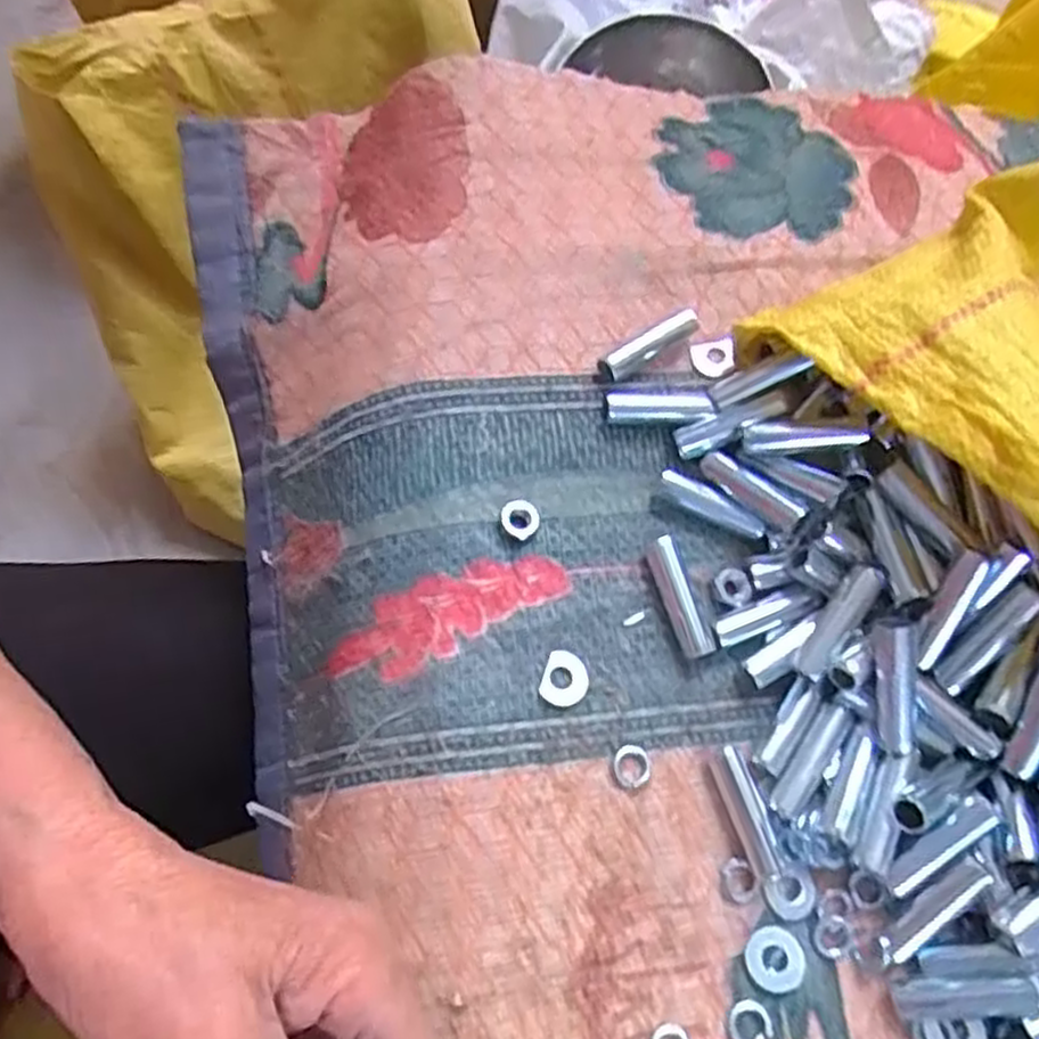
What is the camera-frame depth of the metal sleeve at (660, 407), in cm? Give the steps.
Opposite edges: (606, 407), (714, 407)
Actual size across the line of sight ≈ 4.0 cm
Size in the image = 714 - 606 = 108 px
Focal length ≈ 870 px
Distance = focal length * actual size / size in the image = 870 * 4.0 / 108 = 32.2 cm
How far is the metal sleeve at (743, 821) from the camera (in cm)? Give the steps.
Opposite edges: (721, 749), (776, 875)
Actual size across the line of sight ≈ 4.5 cm
Size in the image = sqrt((776 - 721)^2 + (875 - 749)^2) = 137 px
Distance = focal length * actual size / size in the image = 870 * 4.5 / 137 = 28.6 cm
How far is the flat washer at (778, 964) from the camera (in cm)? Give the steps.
Opposite edges: (775, 925), (775, 995)
Actual size across the line of sight ≈ 2.2 cm
Size in the image = 995 - 925 = 70 px
Distance = focal length * actual size / size in the image = 870 * 2.2 / 70 = 27.3 cm
